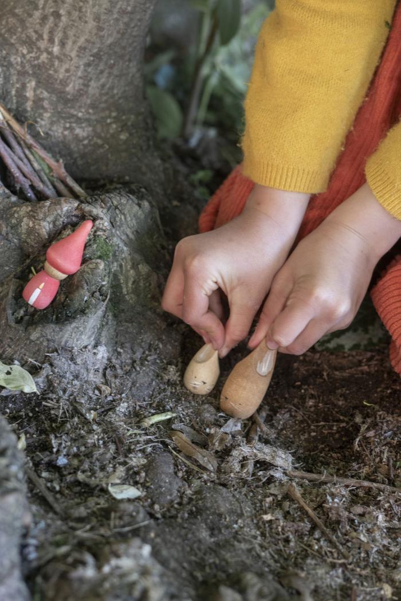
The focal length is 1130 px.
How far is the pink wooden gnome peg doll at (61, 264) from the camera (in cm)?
77.0
